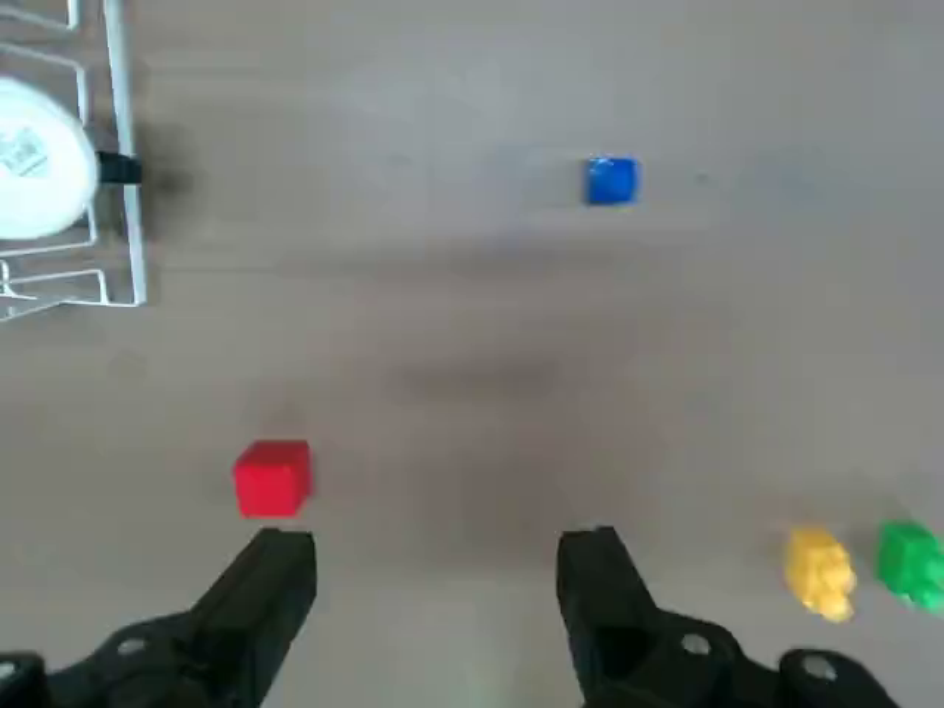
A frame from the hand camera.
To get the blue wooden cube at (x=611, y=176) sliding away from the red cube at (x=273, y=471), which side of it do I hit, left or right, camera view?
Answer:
Left.
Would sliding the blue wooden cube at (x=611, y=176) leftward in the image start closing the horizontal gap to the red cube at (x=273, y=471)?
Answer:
Yes.
